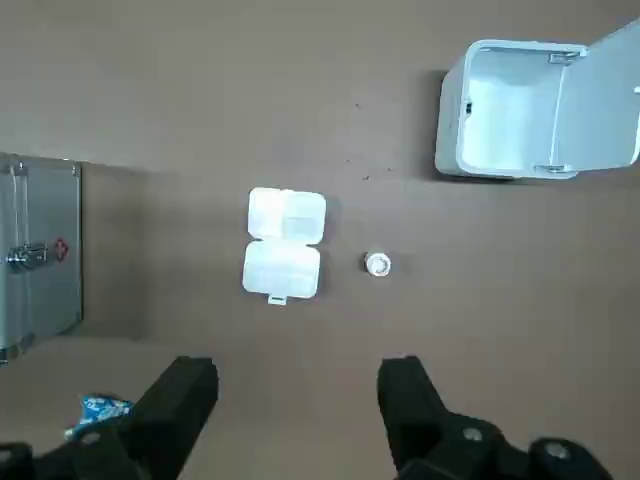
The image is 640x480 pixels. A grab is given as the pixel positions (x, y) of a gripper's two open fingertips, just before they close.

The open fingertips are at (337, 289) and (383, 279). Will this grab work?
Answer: No

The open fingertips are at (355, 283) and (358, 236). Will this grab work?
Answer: No

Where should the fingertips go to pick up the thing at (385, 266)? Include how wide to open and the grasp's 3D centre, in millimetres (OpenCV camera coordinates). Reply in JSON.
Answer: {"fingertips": [[361, 270], [391, 251]], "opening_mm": 52, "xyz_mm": [78, 24, 568]}

